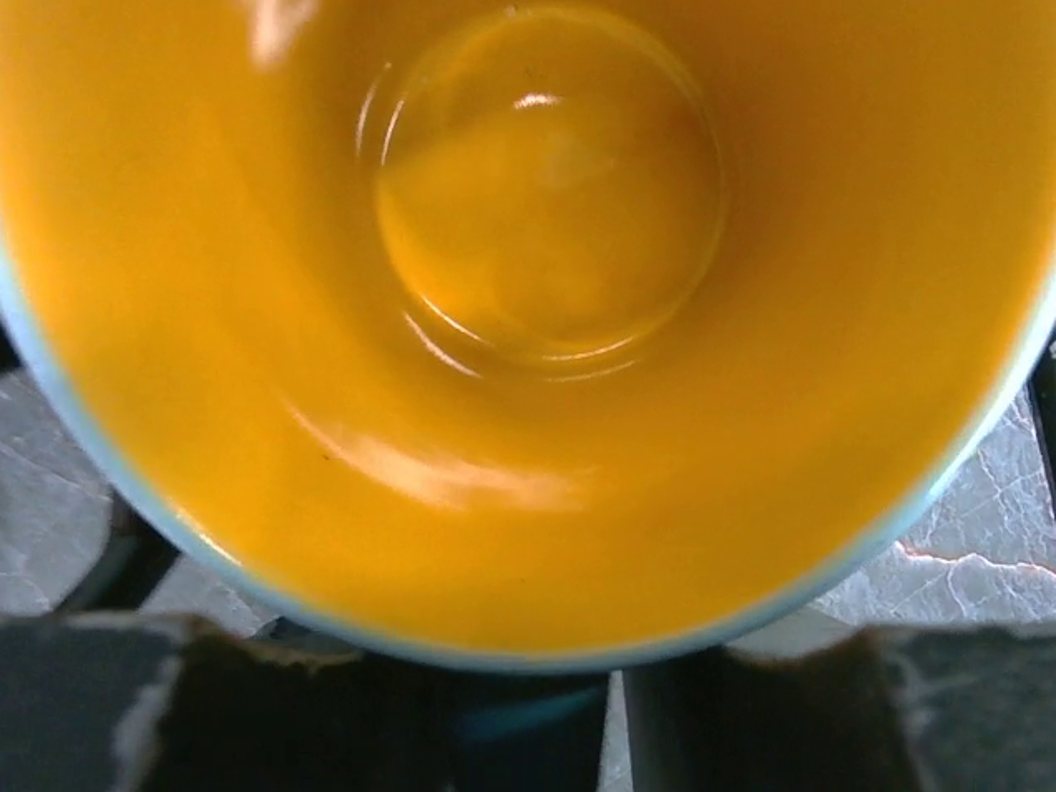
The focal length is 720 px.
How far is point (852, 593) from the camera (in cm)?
19.1
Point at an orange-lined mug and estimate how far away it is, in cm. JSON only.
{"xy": [528, 298], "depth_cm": 14.3}
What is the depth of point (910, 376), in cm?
6.9
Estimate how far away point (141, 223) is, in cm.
6.9
